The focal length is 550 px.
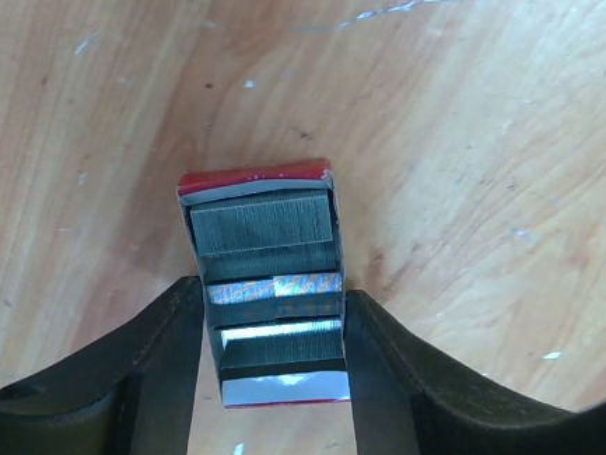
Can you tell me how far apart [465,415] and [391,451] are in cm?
2.5

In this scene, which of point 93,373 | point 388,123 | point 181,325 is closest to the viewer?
point 93,373

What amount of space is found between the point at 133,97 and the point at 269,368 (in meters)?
0.08

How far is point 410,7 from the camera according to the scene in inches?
4.91

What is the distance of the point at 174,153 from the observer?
13.7cm

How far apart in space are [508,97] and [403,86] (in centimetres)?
2.5

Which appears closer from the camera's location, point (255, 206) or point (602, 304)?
point (255, 206)

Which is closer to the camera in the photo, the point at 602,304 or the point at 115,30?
the point at 115,30

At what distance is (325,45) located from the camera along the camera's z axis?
0.418ft

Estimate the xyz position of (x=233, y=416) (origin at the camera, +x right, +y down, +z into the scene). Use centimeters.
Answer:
(-2.2, 5.9, 16.8)

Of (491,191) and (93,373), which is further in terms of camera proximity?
(491,191)

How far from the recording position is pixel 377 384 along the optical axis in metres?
0.10

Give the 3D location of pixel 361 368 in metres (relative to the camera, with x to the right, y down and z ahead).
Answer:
(0.012, 0.030, 0.115)

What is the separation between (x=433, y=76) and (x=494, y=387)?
7.6cm

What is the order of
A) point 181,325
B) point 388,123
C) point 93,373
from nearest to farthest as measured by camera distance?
point 93,373
point 181,325
point 388,123

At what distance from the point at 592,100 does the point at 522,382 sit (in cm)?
8.3

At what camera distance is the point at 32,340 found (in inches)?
6.20

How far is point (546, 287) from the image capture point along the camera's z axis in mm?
152

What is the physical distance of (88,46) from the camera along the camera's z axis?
12.6 cm

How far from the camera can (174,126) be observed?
0.439 feet

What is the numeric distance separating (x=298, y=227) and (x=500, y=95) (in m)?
0.06

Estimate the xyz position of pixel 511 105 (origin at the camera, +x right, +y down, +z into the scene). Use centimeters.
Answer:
(5.0, -2.9, 13.3)

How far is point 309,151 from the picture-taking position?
0.14m
